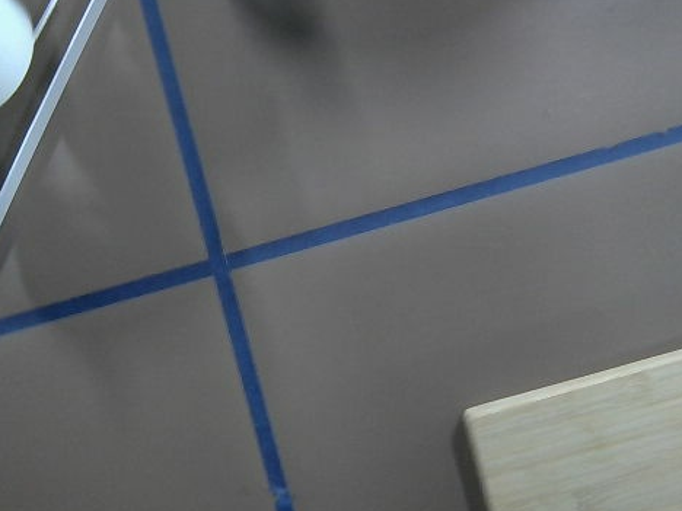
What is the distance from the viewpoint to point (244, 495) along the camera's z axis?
15.11 inches

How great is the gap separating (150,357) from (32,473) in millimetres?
92

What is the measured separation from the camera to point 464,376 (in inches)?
15.17

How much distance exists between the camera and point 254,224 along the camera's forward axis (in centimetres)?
38.7

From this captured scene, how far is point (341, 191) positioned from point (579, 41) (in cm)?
16.3

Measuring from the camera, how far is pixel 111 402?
0.385 metres

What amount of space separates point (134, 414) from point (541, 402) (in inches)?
8.85

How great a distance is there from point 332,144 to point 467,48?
3.78 inches

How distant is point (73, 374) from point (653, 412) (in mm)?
320

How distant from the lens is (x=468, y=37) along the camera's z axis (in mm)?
389

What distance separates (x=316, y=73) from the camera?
389 mm

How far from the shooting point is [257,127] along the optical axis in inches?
15.28

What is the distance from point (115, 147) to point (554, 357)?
277 millimetres

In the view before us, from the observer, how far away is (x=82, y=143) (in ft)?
1.271

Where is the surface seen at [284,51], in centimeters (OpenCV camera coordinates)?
(-3.3, -11.8, 38.9)

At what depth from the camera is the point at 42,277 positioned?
1.267ft

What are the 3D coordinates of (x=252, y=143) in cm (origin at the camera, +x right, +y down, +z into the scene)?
(-5.1, -6.5, 38.8)

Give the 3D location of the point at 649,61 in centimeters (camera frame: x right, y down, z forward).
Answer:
(17.9, -11.3, 39.0)
